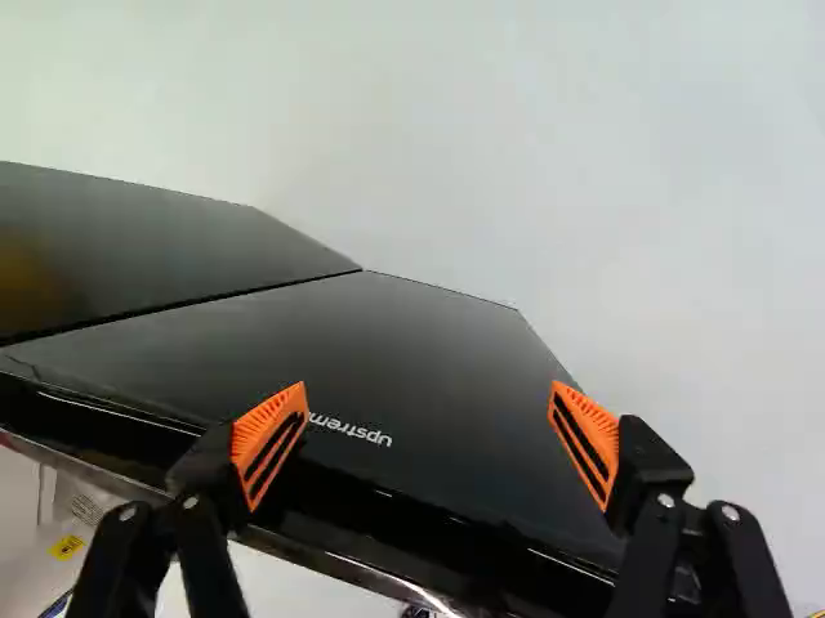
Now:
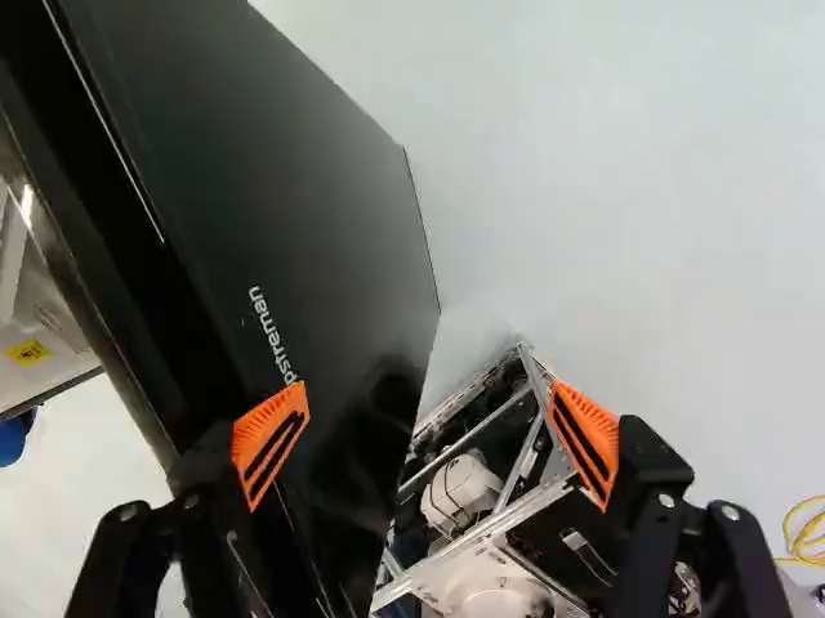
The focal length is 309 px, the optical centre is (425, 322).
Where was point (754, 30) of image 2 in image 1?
[657, 121]
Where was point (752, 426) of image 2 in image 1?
[769, 474]
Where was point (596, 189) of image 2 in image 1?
[546, 279]
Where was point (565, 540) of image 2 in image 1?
out of view
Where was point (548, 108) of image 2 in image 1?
[487, 222]
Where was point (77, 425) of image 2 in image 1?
hidden
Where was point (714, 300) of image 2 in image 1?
[689, 358]
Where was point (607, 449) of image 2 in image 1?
on the gripper
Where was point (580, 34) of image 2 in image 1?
[501, 160]
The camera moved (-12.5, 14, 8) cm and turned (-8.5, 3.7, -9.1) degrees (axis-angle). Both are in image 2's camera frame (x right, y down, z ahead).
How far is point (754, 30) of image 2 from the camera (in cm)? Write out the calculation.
In image 1: (657, 121)
Lens distortion: too large to triangulate
Estimated depth ≈ 63.1 cm
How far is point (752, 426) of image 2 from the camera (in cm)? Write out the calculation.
In image 1: (769, 474)
Lens distortion: too large to triangulate
Estimated depth ≈ 93.5 cm
